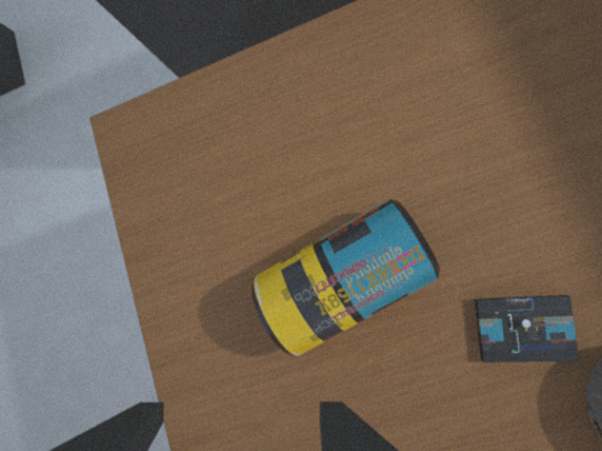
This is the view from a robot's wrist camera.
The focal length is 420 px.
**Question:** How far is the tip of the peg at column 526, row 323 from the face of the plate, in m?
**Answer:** 0.008 m

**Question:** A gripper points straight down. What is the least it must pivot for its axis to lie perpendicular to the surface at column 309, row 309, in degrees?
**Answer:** 16 deg

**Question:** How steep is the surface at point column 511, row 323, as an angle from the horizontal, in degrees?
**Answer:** 0 deg

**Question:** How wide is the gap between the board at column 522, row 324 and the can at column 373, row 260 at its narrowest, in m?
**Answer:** 0.037 m

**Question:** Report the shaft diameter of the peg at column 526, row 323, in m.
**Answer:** 0.005 m

